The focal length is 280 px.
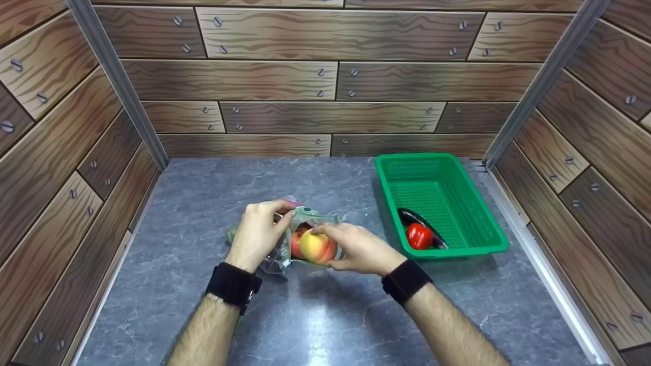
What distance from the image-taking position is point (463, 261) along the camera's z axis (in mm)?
756

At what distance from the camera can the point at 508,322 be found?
65.6 centimetres

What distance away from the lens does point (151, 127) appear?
0.882 metres

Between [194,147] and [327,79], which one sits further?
[194,147]

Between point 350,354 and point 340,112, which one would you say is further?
point 340,112

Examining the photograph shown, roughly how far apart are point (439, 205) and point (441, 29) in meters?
0.502

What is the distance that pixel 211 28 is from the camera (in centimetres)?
68.0

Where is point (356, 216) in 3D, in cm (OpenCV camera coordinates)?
(12.6, 11.9, 83.8)

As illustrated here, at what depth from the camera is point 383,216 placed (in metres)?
0.845

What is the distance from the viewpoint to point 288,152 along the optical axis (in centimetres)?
100.5

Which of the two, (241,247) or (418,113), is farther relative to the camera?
(418,113)

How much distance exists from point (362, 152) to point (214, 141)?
52.4cm

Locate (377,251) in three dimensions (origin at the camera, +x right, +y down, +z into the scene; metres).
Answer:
(0.119, 0.142, 0.528)

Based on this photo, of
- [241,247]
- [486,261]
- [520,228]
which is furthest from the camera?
[520,228]

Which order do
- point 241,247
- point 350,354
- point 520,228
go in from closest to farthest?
1. point 241,247
2. point 350,354
3. point 520,228

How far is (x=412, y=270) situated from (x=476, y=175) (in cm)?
63.2

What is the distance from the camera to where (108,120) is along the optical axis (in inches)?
29.12

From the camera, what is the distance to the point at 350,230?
0.563 m

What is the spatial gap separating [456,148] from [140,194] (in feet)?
3.598

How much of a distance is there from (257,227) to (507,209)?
84.9 cm

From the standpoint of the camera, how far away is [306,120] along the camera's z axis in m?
0.895

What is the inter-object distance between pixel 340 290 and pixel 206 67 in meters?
0.689

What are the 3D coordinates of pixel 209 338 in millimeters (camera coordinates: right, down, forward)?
(-157, 240, 411)
